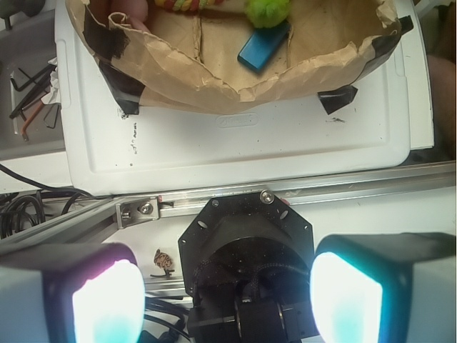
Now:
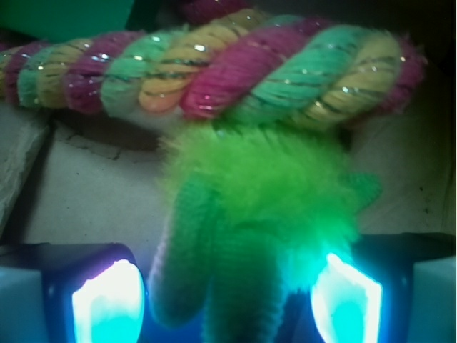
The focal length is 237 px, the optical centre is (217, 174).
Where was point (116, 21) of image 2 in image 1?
out of view
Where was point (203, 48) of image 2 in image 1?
out of view
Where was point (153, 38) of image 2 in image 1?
out of view
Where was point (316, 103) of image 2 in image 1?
out of view
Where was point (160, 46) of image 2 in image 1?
out of view
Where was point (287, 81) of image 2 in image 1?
out of view
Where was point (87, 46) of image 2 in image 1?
out of view
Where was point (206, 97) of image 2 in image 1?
out of view
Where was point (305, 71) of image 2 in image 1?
out of view
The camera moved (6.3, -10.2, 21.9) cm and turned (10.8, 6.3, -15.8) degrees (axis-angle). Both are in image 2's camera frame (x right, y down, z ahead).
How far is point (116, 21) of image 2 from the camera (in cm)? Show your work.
Same point in image 1: out of view, so can't triangulate
Estimated depth ≈ 6.4 cm
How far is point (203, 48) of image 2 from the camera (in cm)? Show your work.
Same point in image 1: out of view, so can't triangulate
Estimated depth ≈ 4.0 cm
